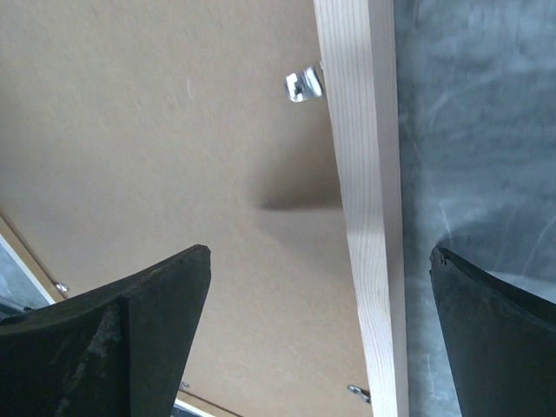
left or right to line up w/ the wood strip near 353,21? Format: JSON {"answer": "right"}
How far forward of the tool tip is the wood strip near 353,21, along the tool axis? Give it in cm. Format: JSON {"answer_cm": 1.9}
